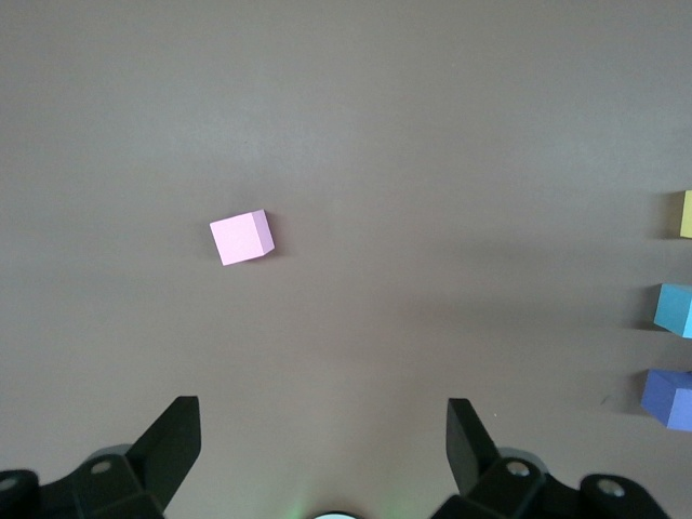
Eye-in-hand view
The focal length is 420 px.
Horizontal and vertical move so the jaws point at the pink cube? I need it in centimeters.
left: 13.1, then up: 6.6
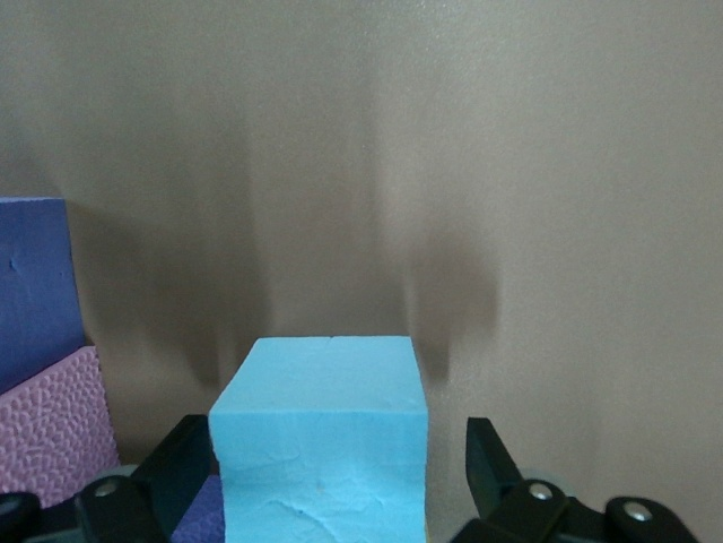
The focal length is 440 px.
Horizontal and vertical move so the jaws point at the blue block @ x=318, y=423? I need it in centimeters.
left: 0.2, then up: 2.7
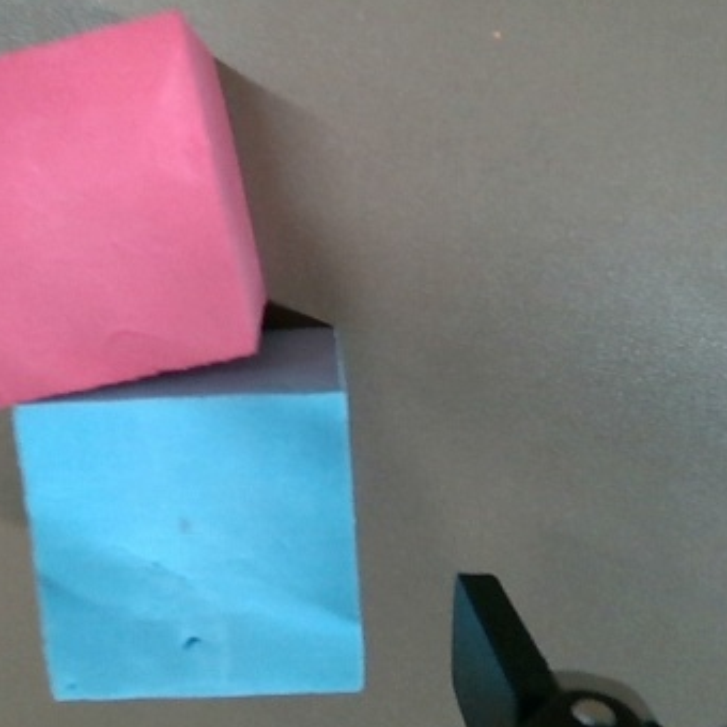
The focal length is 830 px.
Horizontal and vertical move so the jaws point at the blue block? I need it in centimeters.
left: 0.2, then up: 2.9
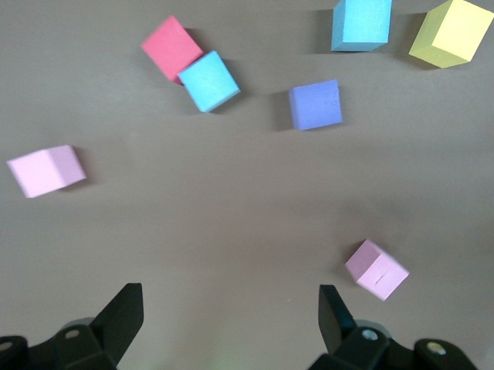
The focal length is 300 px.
Horizontal and vertical move so the jaws point at the blue block @ x=360, y=21? I need it in centimeters.
right: 15.8, then up: 26.3
